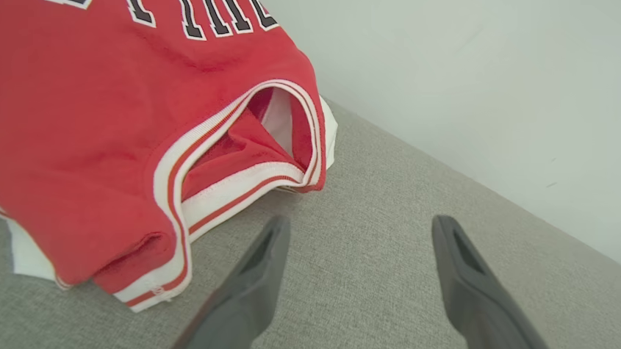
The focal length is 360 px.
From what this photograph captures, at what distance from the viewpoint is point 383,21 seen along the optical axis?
0.508 m

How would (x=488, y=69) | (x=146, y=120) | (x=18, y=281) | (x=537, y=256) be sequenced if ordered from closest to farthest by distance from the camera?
(x=18, y=281) < (x=146, y=120) < (x=537, y=256) < (x=488, y=69)

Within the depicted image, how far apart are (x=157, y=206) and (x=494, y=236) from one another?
287mm

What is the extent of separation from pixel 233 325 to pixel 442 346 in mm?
180

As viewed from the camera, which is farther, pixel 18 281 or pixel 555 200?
pixel 555 200

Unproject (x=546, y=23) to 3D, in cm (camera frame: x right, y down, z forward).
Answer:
(31.5, -20.5, 45.0)

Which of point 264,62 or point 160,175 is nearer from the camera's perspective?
point 160,175

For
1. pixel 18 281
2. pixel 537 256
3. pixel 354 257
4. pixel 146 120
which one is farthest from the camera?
pixel 537 256

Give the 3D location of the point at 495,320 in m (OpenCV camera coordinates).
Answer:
(0.036, 0.029, 0.066)

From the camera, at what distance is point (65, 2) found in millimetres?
190

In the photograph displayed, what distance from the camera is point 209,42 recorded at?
234mm

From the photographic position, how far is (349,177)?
29.6cm

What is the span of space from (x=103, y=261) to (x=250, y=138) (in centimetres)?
10.0

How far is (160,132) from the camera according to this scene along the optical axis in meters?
0.203

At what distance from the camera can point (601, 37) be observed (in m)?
0.438

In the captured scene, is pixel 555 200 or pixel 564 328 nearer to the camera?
pixel 564 328

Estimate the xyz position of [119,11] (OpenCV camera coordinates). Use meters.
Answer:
(-0.100, -0.085, 0.201)

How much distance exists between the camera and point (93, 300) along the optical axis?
167mm

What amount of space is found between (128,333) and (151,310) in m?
0.013

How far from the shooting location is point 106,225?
0.482ft

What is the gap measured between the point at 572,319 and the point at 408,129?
37.0 cm

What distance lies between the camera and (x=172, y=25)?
0.724 ft

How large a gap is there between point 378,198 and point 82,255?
7.96 inches
